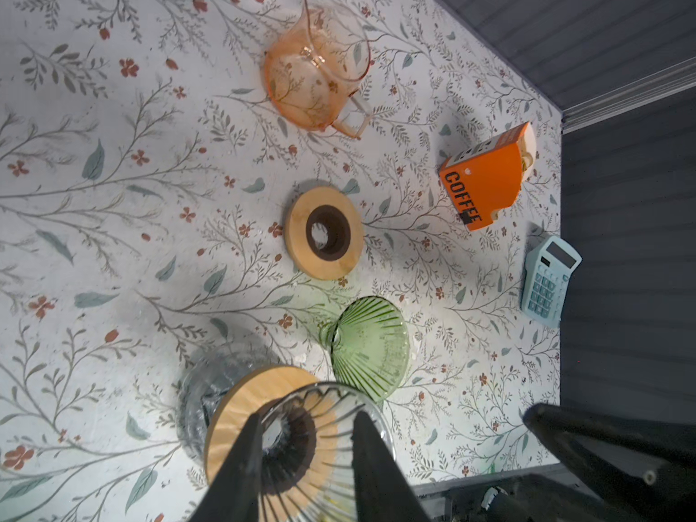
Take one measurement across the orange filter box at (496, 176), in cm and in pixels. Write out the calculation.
True span ≈ 9.3 cm
Edge pixels: (481, 143), (510, 205)
Apparent span = sqrt((510 - 481)^2 + (205 - 143)^2) = 68 px
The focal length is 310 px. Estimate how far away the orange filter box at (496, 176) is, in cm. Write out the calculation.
Depth = focal length * true span / apparent span = 310 * 9.3 / 68 = 42.4 cm
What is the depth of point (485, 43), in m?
0.580
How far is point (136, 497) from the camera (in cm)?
26.2
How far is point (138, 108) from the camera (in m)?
0.286
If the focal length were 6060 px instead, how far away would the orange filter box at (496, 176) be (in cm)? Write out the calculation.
Depth = focal length * true span / apparent span = 6060 * 9.3 / 68 = 828.8 cm
